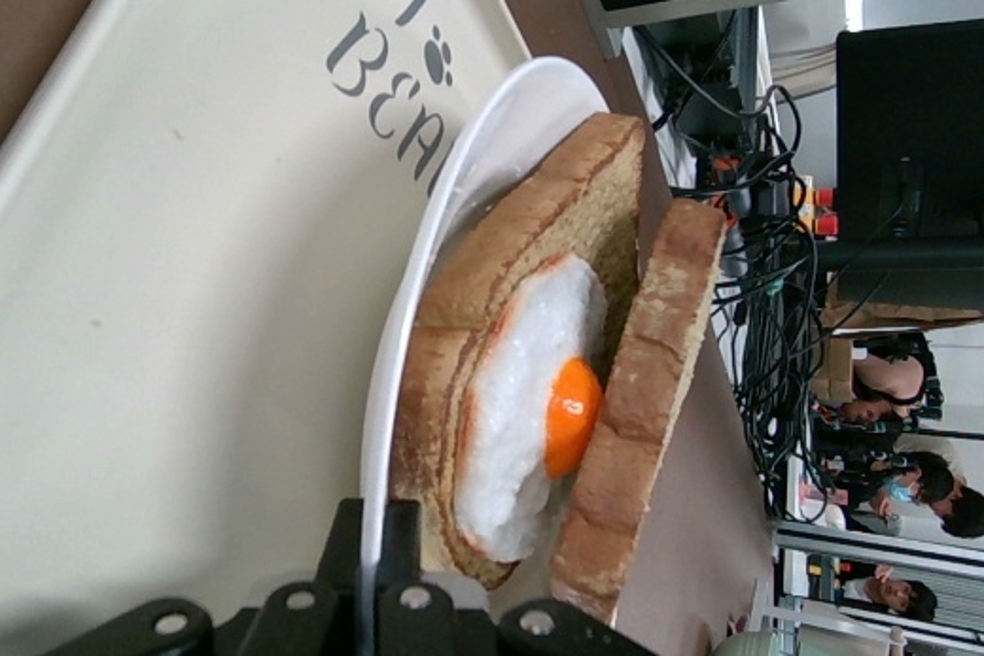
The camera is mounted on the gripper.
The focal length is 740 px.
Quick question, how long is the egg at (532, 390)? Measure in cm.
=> 8.5 cm
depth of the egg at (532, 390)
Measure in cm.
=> 19.3 cm
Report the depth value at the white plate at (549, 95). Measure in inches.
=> 8.3 in
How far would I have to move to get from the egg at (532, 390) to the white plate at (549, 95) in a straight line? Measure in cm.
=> 8.4 cm
